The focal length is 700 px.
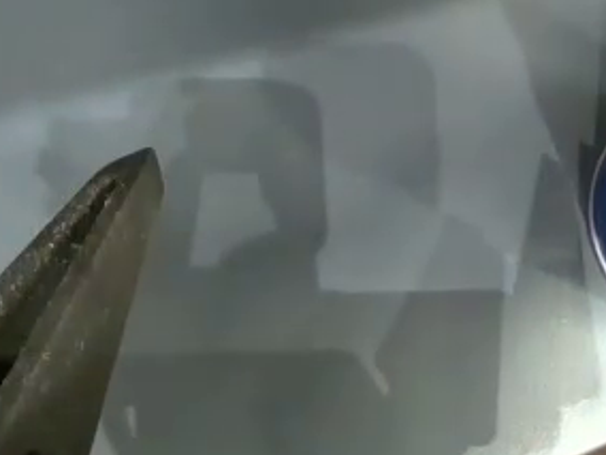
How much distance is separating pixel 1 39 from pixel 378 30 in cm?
9.2

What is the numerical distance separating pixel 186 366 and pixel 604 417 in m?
0.096

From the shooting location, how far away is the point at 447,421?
155mm

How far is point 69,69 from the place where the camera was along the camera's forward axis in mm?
173

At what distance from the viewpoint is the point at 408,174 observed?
0.170m

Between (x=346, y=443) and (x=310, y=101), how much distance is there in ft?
0.267

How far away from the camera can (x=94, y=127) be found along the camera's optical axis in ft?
0.556

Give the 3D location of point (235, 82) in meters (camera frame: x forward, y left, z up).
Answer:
(0.174, 0.016, 0.036)

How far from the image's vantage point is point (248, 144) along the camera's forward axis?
0.170 metres

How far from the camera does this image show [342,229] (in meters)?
0.165

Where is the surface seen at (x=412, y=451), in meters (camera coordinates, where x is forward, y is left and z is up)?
(0.153, -0.025, -0.049)

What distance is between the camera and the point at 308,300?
16.1 centimetres

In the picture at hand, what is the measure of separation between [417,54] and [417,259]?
0.179 feet

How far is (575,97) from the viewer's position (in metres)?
0.179

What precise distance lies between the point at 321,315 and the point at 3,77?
94 millimetres

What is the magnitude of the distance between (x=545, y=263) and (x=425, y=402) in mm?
45

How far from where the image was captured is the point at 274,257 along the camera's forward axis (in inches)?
6.42

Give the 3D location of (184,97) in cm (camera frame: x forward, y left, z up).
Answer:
(17.2, 2.8, 3.2)
